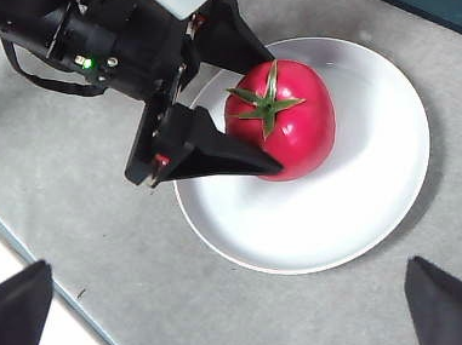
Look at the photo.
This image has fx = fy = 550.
Query: how far is the glossy red tomato at (300, 128) away from the gripper tips
Result: approximately 22.4 centimetres
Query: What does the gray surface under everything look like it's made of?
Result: Concrete or stone-like material
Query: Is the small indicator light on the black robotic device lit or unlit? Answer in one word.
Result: Lit
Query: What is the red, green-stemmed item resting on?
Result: A white round plate
